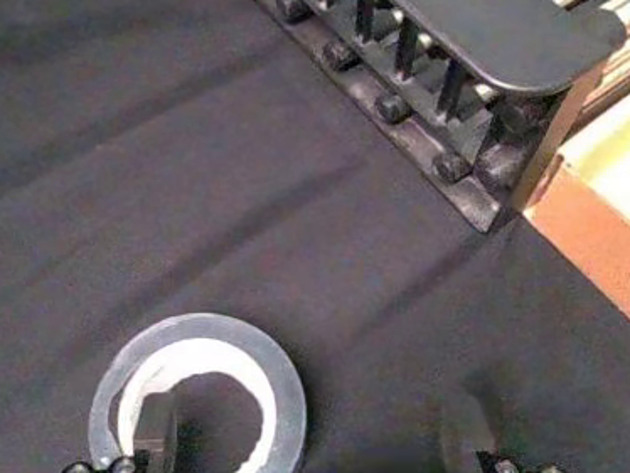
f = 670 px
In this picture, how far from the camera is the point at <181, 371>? 0.199 m
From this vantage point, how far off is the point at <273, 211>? 0.238 m
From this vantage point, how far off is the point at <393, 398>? 0.207 m
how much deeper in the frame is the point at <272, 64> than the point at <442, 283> 0.045 m
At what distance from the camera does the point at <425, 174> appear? 0.241 m
